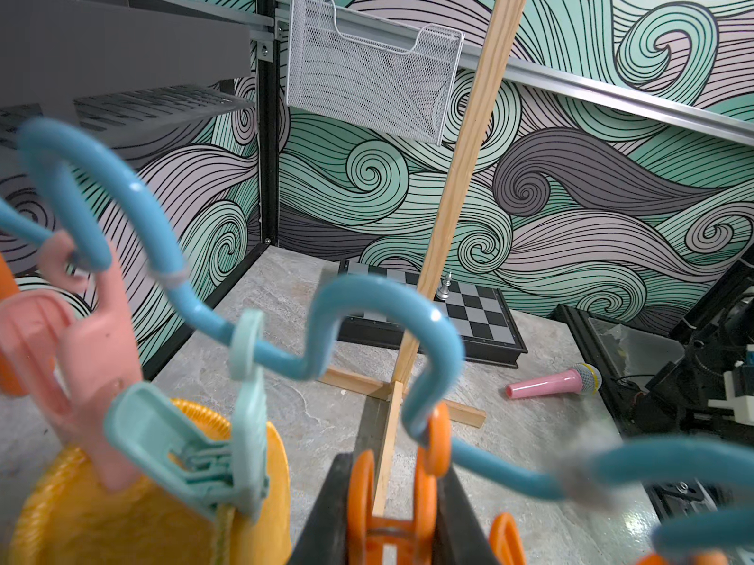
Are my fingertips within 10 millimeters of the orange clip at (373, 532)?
no

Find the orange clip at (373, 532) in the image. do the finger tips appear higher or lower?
higher

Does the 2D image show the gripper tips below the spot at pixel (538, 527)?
no

